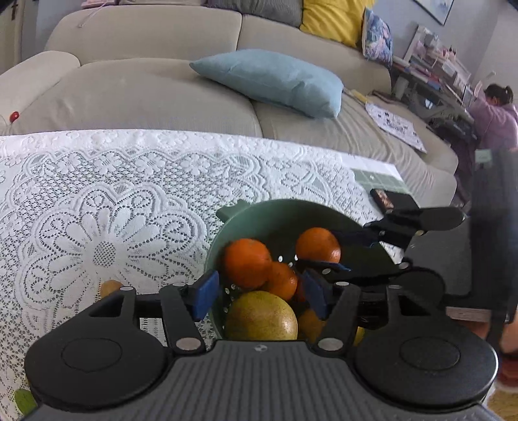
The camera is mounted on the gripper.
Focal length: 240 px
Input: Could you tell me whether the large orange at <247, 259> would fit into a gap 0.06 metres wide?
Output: Yep
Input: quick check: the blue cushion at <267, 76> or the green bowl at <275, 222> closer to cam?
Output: The green bowl
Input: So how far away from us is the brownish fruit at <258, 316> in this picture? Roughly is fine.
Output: Around 18 centimetres
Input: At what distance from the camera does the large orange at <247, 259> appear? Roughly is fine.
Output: Around 20 centimetres
